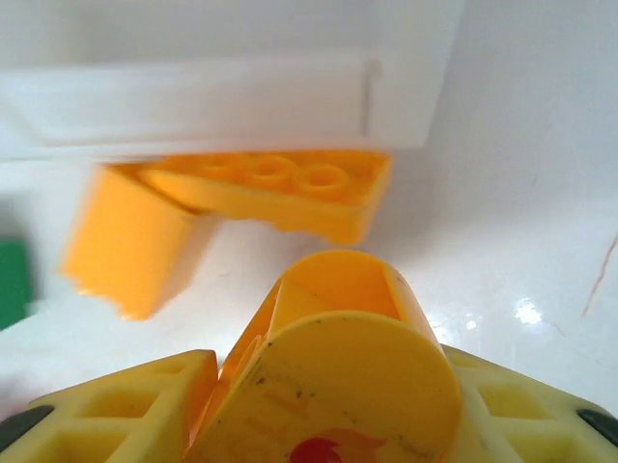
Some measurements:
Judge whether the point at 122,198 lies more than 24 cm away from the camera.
Nope.

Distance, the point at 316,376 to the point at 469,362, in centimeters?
4.2 cm.

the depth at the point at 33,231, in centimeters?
15.0 cm.

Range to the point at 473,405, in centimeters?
6.5 cm.

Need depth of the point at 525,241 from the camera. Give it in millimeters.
129 mm.

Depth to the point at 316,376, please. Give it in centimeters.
6.0 cm.

